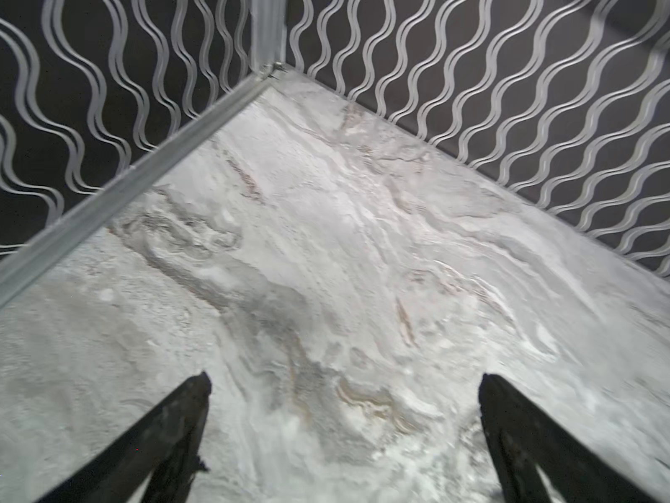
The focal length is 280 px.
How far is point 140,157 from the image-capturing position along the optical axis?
13.76 inches

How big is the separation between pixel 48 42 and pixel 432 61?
431mm

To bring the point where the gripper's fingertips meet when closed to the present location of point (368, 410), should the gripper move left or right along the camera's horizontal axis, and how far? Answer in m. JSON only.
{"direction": "right", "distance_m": 0.026}

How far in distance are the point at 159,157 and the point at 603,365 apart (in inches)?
22.95

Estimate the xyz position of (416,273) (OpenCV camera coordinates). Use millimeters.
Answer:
(94, 22, 325)

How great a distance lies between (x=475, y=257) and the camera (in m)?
0.364

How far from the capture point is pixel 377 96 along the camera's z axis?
47.1cm

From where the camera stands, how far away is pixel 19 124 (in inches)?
8.81

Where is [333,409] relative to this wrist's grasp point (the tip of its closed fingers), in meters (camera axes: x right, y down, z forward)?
(-0.004, 0.075, 0.142)

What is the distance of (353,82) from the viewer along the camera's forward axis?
47.0 centimetres

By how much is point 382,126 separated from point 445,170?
0.121 meters

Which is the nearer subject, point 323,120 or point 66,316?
point 66,316

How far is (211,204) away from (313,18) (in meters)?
0.337

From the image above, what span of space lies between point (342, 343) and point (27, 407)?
0.712ft

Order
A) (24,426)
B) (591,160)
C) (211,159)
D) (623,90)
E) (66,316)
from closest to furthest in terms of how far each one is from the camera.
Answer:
1. (24,426)
2. (66,316)
3. (211,159)
4. (623,90)
5. (591,160)

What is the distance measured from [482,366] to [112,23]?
464 mm

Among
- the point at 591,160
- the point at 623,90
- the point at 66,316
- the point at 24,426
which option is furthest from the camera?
the point at 591,160

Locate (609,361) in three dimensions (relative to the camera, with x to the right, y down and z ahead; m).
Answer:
(0.338, 0.125, 0.340)

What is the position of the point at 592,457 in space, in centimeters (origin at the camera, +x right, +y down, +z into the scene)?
(5.5, 4.1, 6.0)

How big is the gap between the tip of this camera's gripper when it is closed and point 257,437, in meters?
0.158

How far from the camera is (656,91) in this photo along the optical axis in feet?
1.099

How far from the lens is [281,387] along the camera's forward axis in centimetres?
23.7

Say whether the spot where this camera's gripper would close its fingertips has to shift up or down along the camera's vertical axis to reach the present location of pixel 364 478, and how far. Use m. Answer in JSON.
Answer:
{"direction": "down", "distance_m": 0.115}

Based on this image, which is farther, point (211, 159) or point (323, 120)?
point (323, 120)

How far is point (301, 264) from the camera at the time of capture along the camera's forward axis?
0.293 meters

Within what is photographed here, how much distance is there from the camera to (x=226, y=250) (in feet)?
0.914

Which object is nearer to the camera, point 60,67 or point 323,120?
point 60,67
